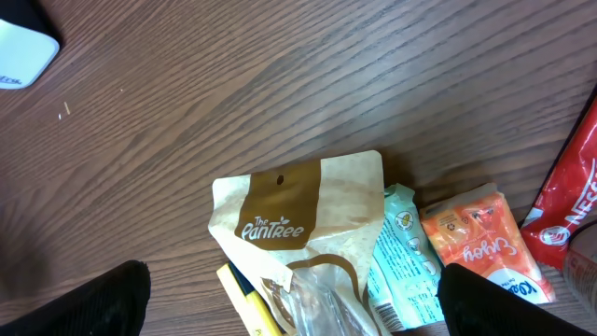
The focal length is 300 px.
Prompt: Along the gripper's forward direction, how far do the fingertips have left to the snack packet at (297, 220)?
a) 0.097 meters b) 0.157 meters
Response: a

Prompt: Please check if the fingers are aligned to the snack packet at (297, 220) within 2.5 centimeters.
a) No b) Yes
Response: a

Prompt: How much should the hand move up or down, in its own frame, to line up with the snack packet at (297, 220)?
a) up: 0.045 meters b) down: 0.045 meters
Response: b

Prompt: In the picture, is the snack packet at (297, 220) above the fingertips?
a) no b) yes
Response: b

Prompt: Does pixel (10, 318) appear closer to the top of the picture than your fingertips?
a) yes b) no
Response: b

